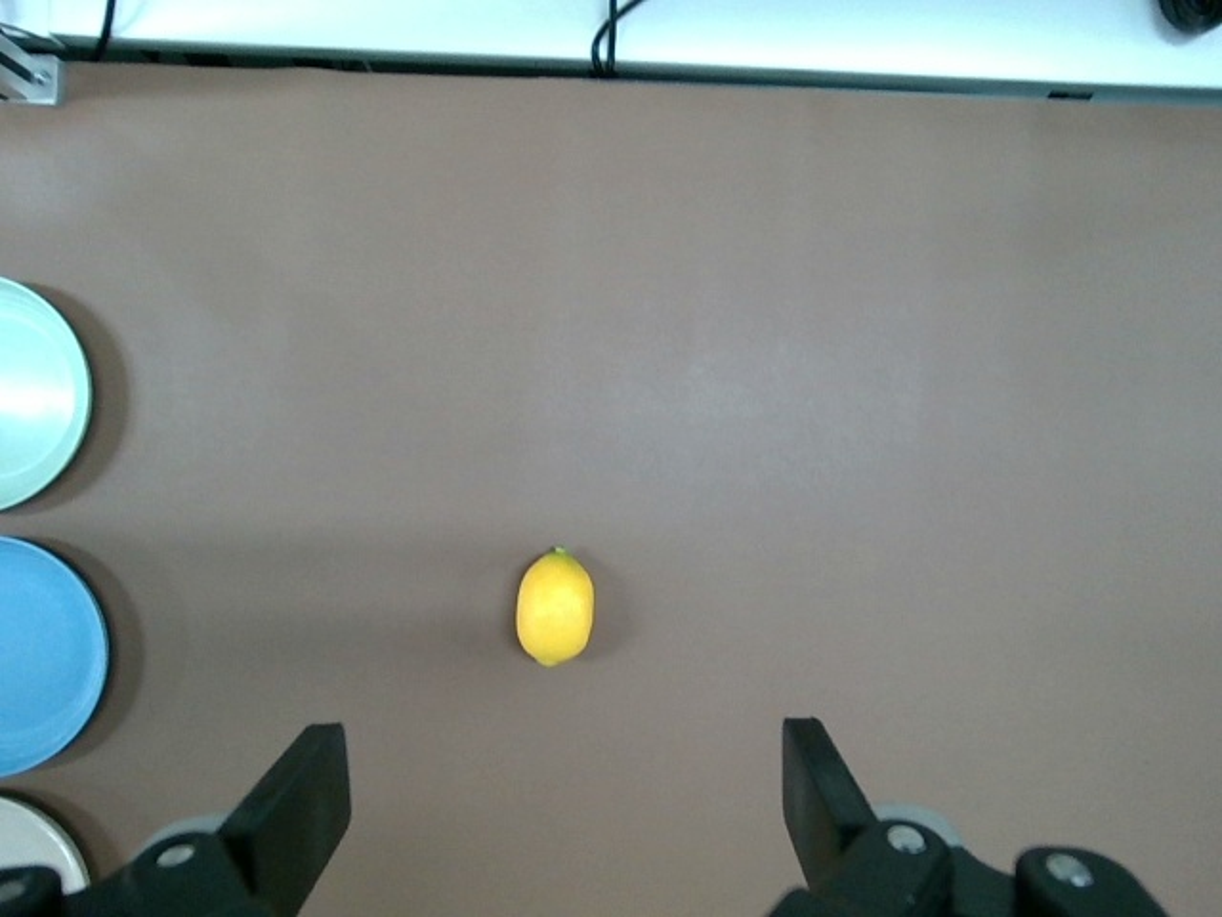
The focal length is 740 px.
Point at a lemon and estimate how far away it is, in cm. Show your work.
Position in the image: (556, 608)
Endpoints: (554, 549), (554, 665)
Apparent size = 665 - 549 = 116 px
Actual size ≈ 9.0 cm
Depth = focal length * actual size / apparent size = 740 * 9.0 / 116 = 57.4 cm
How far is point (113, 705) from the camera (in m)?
0.621
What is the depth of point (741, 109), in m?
0.624
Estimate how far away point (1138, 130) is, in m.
0.621
